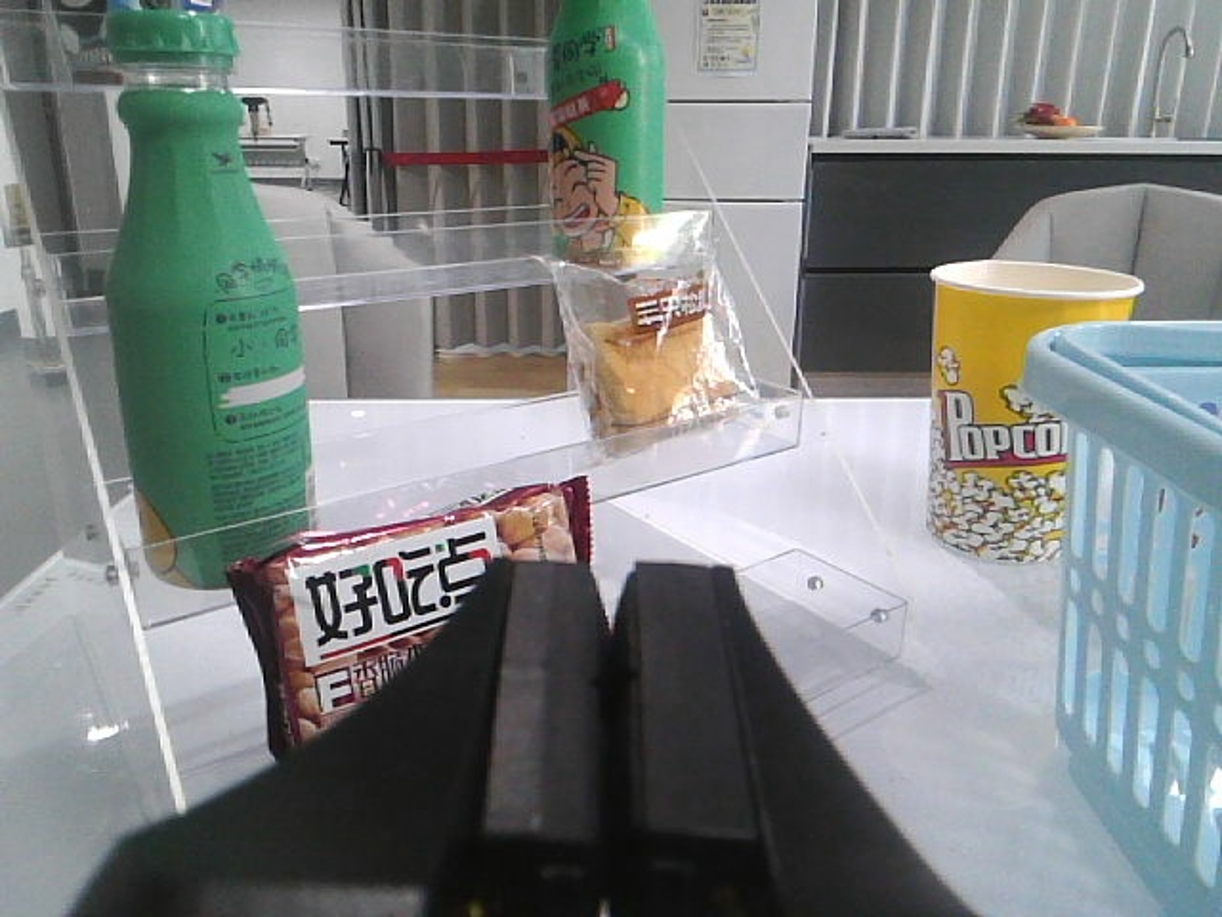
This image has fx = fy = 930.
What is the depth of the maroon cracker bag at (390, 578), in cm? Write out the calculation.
True span ~ 12.4 cm
Edges: (258, 659), (543, 485)
Span in pixels = sqrt((543 - 258)**2 + (659 - 485)**2) = 334 px
Depth = focal length * true span / span in pixels = 930 * 12.4 / 334 = 34.5 cm
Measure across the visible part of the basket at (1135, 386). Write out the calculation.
True span ~ 21.0 cm
Edges: (1122, 323), (1122, 849)
Span in pixels = 849 - 323 = 526 px
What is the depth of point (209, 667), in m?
0.486
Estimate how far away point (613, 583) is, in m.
0.577
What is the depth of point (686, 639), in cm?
9.5
